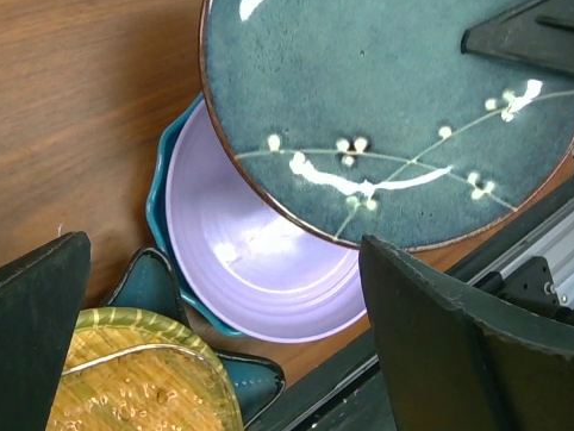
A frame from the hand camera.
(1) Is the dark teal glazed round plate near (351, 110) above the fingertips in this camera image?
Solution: Yes.
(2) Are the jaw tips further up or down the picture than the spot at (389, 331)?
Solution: Up.
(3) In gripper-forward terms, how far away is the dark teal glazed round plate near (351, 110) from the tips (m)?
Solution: 0.106 m.
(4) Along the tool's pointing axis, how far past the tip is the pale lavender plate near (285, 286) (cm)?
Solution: 8.2 cm.
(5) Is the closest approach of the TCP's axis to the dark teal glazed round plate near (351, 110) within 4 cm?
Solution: No.
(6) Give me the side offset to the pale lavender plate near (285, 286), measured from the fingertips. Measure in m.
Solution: 0.035 m to the right.
